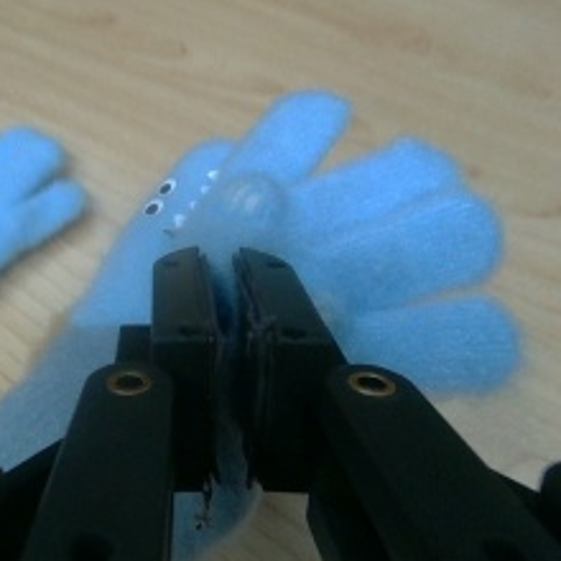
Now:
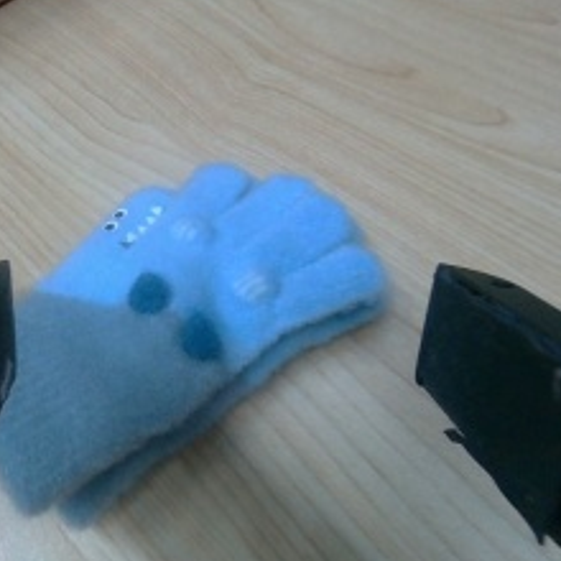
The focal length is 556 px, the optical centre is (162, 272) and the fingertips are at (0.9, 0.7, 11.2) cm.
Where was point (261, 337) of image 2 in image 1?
out of view
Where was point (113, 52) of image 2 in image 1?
out of view
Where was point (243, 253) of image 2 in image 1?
out of view
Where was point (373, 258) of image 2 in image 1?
[80, 185]
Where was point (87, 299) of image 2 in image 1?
out of view
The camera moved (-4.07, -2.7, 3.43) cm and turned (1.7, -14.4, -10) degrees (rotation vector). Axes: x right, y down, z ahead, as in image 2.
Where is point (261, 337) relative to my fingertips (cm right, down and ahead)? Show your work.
In image 1: out of view, so can't triangulate
Estimated depth ≈ 16.5 cm
Right of the camera = (x − centre x) × depth ÷ focal length = (261 − 162) × 16.5 ÷ 556 = 2.9 cm
Down from the camera = (y − centre y) × depth ÷ focal length = (337 − 272) × 16.5 ÷ 556 = 1.9 cm
Offset = (right, down, depth) − fingertips = (2.9, 1.9, 16.5) − (0.9, 0.7, 11.2) = (2.0, 1.2, 5.3) cm
If I closed now, would that point be between the fingertips? no
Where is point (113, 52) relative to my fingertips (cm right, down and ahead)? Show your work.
In image 1: out of view, so can't triangulate
Estimated depth ≈ 26.8 cm
Right of the camera = (x − centre x) × depth ÷ focal length = (113 − 162) × 26.8 ÷ 556 = -2.4 cm
Down from the camera = (y − centre y) × depth ÷ focal length = (52 − 272) × 26.8 ÷ 556 = -10.6 cm
Offset = (right, down, depth) − fingertips = (-2.4, -10.6, 26.8) − (0.9, 0.7, 11.2) = (-3.3, -11.3, 15.6) cm
If I closed now, would that point be between the fingertips? no
